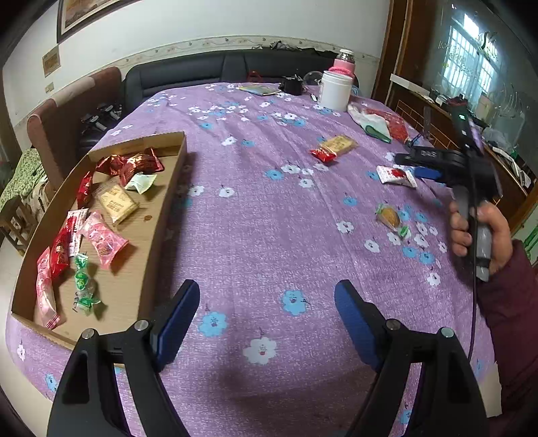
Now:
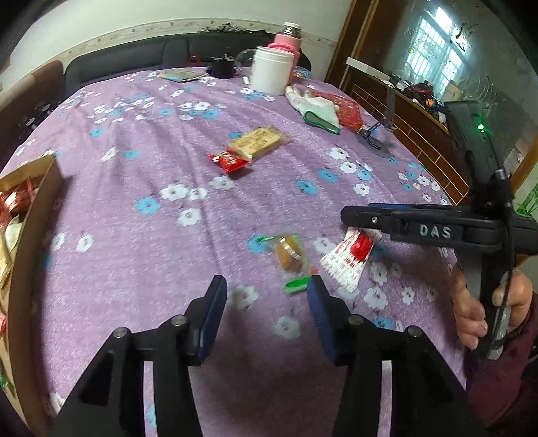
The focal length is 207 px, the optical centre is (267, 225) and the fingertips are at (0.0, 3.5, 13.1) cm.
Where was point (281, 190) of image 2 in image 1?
[358, 175]
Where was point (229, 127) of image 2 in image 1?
[315, 133]
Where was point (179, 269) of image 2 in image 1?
[305, 209]
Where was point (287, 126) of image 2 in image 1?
[354, 136]
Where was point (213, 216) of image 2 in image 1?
[320, 184]
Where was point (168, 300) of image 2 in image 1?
[300, 225]
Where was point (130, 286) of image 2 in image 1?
[272, 216]
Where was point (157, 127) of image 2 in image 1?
[262, 128]
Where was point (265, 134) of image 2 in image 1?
[342, 140]
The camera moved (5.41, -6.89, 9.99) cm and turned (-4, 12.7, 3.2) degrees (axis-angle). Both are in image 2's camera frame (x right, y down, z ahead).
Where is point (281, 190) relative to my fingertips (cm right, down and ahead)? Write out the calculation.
In image 1: (358, 175)
Lens distortion: too large to triangulate
Depth ≈ 21.1 cm
Right of the camera ≈ 1.5 cm
Down from the camera ≈ -3.7 cm
From the fingertips = (right, down, depth) − fingertips = (1.5, -3.7, 21.1) − (0.0, 3.5, 13.1) = (1.5, -7.2, 8.0) cm
Would closing now pinch that exact spot? no
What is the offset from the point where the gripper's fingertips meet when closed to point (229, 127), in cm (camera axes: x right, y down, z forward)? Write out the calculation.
In image 1: (315, 133)
Lens distortion: too large to triangulate
Depth ≈ 26.2 cm
Right of the camera ≈ -5.3 cm
Down from the camera ≈ -13.7 cm
From the fingertips = (right, down, depth) − fingertips = (-5.3, -13.7, 26.2) − (0.0, 3.5, 13.1) = (-5.3, -17.2, 13.1) cm
Would closing now pinch that exact spot? no
